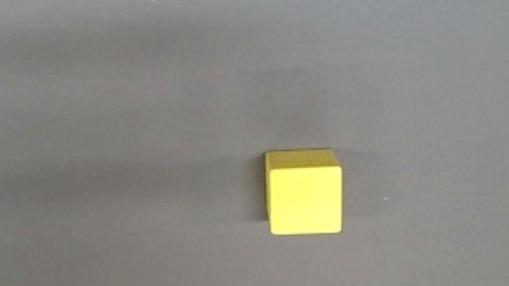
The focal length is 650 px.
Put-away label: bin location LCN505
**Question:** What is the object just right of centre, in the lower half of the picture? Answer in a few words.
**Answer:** A yellow block

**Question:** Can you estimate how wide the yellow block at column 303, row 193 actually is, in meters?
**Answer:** 0.054 m

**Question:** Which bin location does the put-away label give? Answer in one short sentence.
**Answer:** The label gives bin location LCN505.

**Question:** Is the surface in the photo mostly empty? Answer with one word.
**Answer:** Yes

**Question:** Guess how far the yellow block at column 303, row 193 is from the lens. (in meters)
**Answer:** 0.449 m

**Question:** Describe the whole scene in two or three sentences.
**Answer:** A single yellow block sits on a plain grey surface, seen from above. Soft shadows fall around it, and the rest of the surface is almost bare.

